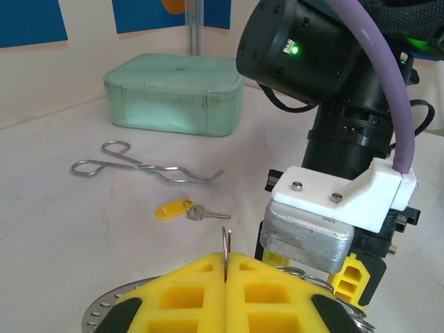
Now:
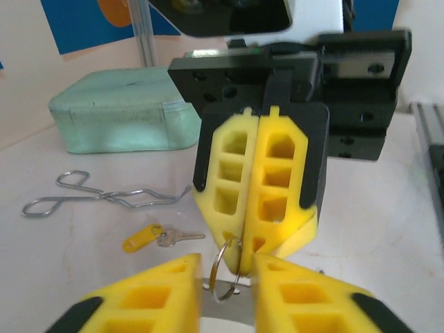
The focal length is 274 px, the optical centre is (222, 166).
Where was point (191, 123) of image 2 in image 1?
[230, 113]
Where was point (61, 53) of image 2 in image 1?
[118, 32]
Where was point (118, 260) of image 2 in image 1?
[150, 224]
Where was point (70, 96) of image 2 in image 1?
[123, 73]
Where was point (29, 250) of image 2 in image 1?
[74, 202]
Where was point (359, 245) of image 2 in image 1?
hidden
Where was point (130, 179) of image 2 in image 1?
[167, 156]
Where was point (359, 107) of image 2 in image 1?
moved
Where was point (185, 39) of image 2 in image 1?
[234, 34]
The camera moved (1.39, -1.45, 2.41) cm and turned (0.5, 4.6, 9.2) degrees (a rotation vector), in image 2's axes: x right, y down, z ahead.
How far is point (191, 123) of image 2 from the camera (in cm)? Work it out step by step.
Same point in image 1: (230, 113)
Lens distortion: small
With the camera's turn undone = (230, 113) rotated by (-0.5, -4.6, -9.2) degrees = (200, 117)
Shift in x = 200 - 191 = 9 px, too small to triangulate
Depth by eye ≈ 47.4 cm
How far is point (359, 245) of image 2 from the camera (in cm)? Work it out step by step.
Same point in image 1: hidden, so can't triangulate
Depth by eye ≈ 29.2 cm
